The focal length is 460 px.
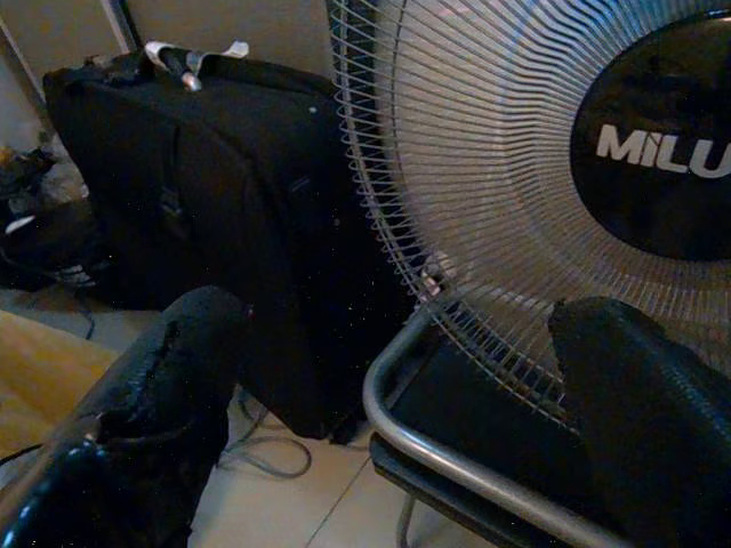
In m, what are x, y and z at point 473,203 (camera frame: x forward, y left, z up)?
(0.284, -0.066, 0.040)

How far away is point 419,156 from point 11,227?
1.128m

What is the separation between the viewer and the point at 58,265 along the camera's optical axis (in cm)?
104.9

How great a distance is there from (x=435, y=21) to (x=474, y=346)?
229 mm

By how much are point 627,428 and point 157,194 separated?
671mm

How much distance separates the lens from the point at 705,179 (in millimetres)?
191

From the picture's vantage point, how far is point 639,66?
19.0cm

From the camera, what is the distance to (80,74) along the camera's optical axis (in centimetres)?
71.5

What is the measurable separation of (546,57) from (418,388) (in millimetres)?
302

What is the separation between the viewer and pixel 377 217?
35.0 cm

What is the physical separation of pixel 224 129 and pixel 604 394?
1.608 feet

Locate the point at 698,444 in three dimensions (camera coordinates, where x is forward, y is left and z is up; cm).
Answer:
(6.0, -4.3, -2.3)

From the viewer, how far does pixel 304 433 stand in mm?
787

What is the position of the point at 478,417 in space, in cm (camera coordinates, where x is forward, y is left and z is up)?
(39.7, -9.6, -12.8)

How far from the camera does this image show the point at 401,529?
26.59 inches

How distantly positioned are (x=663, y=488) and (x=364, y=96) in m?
0.273

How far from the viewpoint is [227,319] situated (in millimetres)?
87

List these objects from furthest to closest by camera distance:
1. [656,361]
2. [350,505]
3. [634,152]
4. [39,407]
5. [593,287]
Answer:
[350,505] → [39,407] → [593,287] → [634,152] → [656,361]

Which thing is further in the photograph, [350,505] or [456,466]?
[350,505]

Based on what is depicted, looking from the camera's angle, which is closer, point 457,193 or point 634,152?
point 634,152

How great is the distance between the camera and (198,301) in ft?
0.282

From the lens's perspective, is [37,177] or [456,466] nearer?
[456,466]

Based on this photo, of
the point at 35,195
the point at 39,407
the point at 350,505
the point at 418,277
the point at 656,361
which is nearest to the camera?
the point at 656,361
